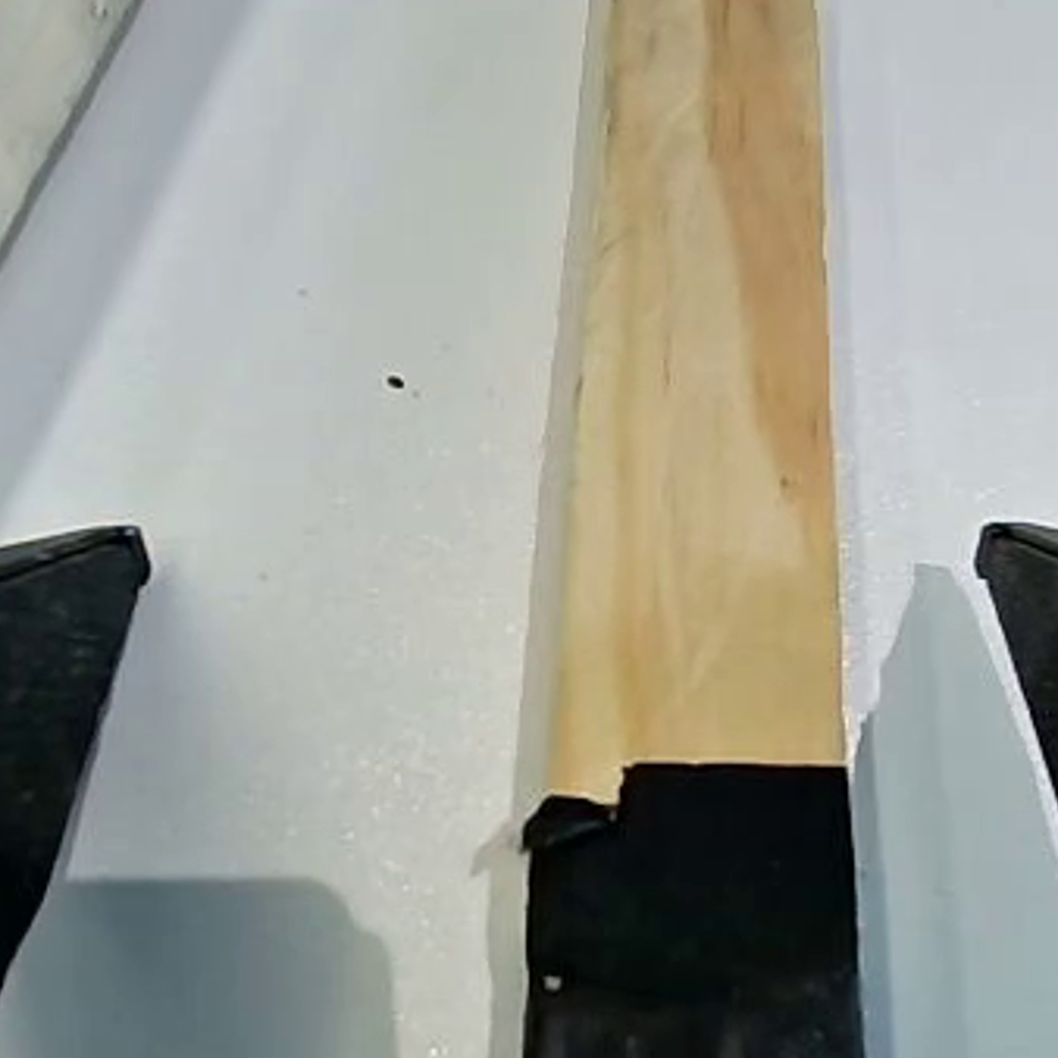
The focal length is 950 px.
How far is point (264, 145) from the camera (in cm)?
13.1
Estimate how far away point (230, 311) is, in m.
0.120
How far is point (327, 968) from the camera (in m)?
0.093
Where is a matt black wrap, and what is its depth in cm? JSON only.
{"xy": [696, 1056], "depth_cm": 7.3}
